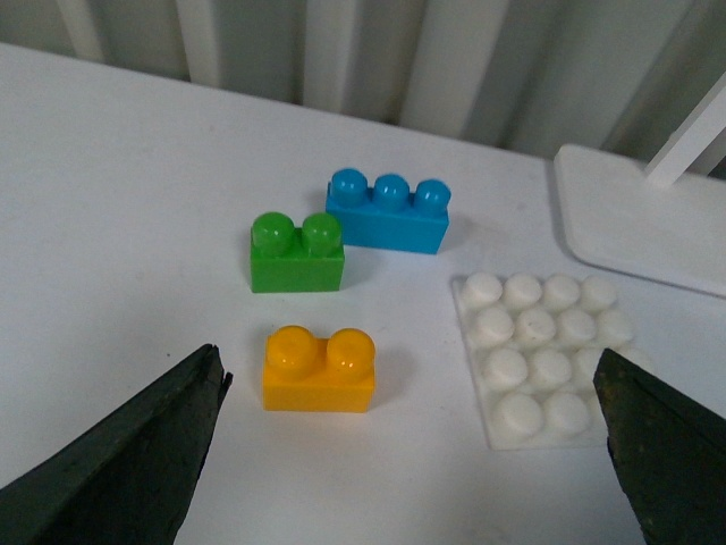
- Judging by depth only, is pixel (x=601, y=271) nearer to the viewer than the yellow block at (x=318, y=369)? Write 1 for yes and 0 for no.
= 0
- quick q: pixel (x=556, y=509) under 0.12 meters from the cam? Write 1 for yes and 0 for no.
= 0
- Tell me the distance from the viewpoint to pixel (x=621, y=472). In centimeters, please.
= 9.2
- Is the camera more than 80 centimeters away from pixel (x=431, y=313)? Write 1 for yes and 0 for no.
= 0
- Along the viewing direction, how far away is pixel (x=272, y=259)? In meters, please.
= 0.301
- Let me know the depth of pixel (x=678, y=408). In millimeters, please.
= 78
